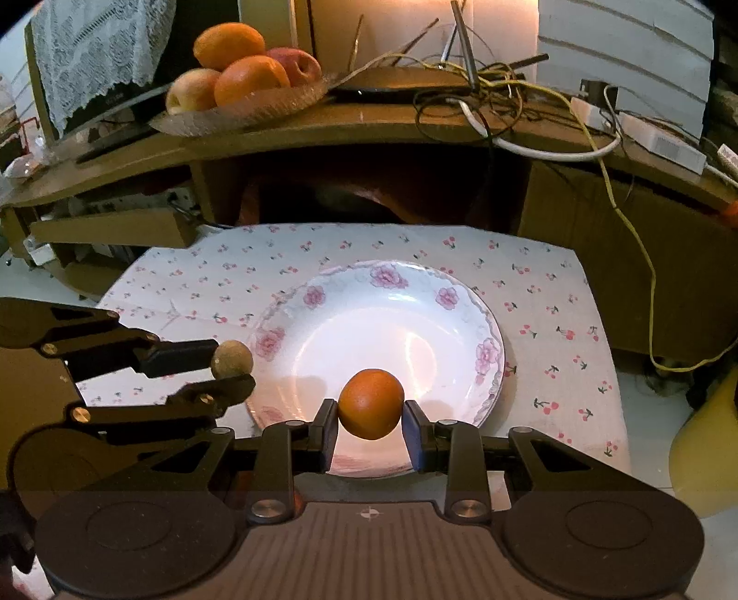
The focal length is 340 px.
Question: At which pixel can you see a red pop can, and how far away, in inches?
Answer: I can't find the red pop can in this picture.

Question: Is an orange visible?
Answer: yes

